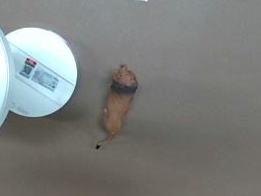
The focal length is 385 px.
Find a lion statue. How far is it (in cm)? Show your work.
Position in the image: (119, 100)
Edge pixels: (104, 104), (128, 111)
Size in pixels = √((128 - 104)² + (111 - 104)²) = 25 px
Actual size ≈ 3.2 cm
Distance = focal length × actual size / size in pixels = 385 × 3.2 / 25 = 49.3 cm
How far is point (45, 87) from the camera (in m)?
0.516
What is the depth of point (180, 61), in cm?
53.2
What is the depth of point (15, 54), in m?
0.503
